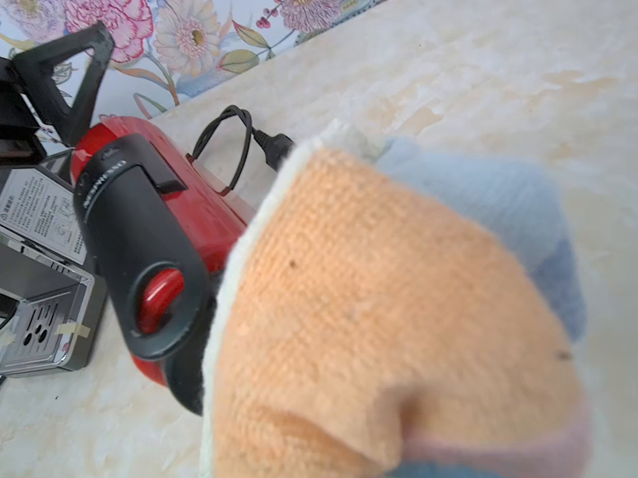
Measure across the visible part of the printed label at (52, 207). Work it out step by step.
Real span ≈ 7.6 cm
Endpoints: (35, 242), (63, 186)
Apparent span = √((63 − 35)² + (242 − 186)²) = 63 px
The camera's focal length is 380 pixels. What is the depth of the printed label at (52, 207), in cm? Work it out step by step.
Depth = focal length × real span / apparent span = 380 × 7.6 / 63 = 45.8 cm
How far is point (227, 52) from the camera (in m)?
0.598
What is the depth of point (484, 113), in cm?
33.5
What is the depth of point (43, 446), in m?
0.453
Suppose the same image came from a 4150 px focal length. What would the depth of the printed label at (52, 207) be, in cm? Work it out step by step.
Depth = focal length × real span / apparent span = 4150 × 7.6 / 63 = 500.6 cm
